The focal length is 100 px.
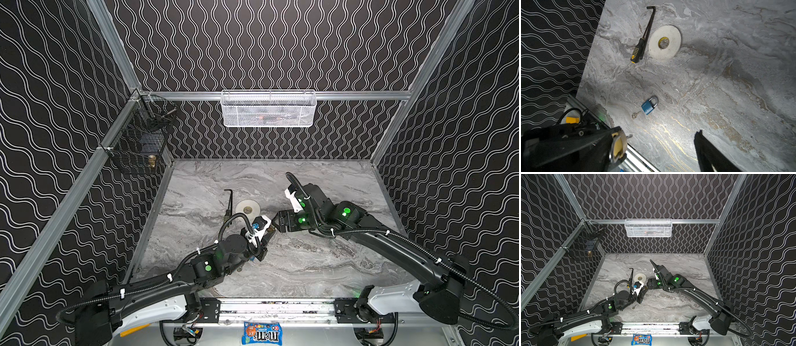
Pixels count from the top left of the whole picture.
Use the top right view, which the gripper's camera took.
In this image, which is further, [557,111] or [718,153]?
[557,111]

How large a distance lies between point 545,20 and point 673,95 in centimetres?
60.3

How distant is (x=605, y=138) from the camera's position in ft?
0.27

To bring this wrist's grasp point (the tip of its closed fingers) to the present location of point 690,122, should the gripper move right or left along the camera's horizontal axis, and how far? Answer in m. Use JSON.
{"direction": "right", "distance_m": 0.109}

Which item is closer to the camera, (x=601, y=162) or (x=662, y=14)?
(x=601, y=162)

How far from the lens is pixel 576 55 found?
0.54 metres

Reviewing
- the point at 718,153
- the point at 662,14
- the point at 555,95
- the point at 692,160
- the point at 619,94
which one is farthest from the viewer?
the point at 555,95

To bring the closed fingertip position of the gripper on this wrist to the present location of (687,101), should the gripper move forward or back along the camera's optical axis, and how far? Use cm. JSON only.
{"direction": "forward", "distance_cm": 19.5}

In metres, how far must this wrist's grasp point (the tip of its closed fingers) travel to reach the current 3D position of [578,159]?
0.10

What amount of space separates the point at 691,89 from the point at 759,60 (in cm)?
17.0

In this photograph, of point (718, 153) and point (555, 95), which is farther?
point (555, 95)

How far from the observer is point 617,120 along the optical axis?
39.6 cm

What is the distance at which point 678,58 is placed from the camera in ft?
1.03

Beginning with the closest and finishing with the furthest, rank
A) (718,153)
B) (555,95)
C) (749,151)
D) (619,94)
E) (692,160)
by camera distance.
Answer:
(718,153), (749,151), (692,160), (619,94), (555,95)

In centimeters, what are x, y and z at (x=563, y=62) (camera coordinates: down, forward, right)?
(-10.4, 49.8, -47.1)

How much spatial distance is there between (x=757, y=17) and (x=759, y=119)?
0.23 m

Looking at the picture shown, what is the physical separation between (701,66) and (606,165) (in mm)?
293

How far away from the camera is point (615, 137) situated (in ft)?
0.35

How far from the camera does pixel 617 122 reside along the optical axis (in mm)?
394

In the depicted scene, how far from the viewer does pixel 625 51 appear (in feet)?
1.37

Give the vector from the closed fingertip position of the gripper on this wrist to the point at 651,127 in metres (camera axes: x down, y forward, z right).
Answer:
(0.090, 0.234, -0.006)

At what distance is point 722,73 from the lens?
0.852ft

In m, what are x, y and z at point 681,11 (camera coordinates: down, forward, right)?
(-0.230, 0.328, 0.094)

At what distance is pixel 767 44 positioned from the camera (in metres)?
0.23

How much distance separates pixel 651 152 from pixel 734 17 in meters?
0.45

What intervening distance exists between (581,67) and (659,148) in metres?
0.60

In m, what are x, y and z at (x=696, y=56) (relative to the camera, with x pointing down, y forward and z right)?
(-0.078, 0.292, 0.130)
